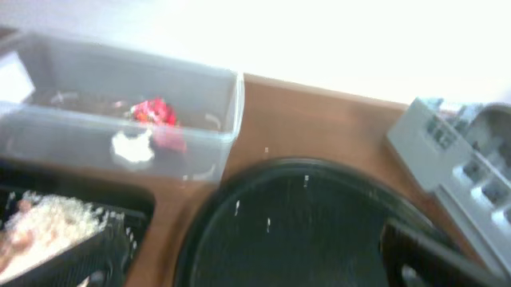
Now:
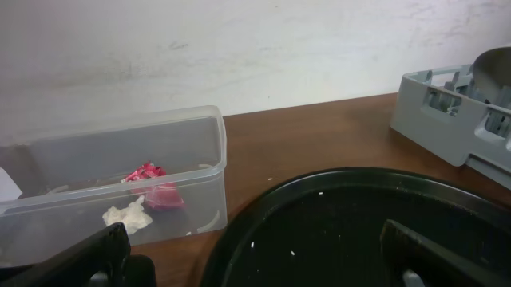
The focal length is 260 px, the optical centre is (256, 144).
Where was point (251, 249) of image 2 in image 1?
[237, 207]
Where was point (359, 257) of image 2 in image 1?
[321, 240]
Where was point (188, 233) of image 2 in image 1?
[185, 176]
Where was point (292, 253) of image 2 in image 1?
[269, 221]
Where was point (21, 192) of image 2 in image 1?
[33, 87]
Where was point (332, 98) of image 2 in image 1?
[345, 89]
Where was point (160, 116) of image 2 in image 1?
[184, 58]
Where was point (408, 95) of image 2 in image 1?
[413, 115]
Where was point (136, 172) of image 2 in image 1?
[146, 102]
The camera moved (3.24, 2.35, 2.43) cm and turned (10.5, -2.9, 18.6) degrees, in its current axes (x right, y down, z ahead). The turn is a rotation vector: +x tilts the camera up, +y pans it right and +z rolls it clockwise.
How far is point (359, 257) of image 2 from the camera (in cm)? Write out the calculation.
In image 1: (321, 240)
Lens distortion: small
Without the rotation = (321, 240) rotated by (-10.5, 2.9, -18.6) degrees = (379, 268)
Shift in x = 379 − 359 = 20 px
Pixels from centre = 379 − 256 = 123 px
Depth = (focal length × move right − pixels from centre × move ahead) / shift = (260 × 3.24 − 123 × 2.43) / 20 = (842.4 − 298.89) / 20 = 543.51 / 20 = 27.2 cm
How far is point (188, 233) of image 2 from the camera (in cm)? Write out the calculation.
In image 1: (185, 176)
Lens distortion: small
Without the rotation = (185, 176) rotated by (-10.5, 2.9, -18.6) degrees = (218, 245)
Shift in x = 218 − 188 = 30 px
Pixels from centre = 218 − 256 = -38 px
Depth = (focal length × move right − pixels from centre × move ahead) / shift = (260 × 3.24 − (-38) × 2.43) / 30 = (842.4 − (-92.34)) / 30 = 934.74 / 30 = 31.2 cm
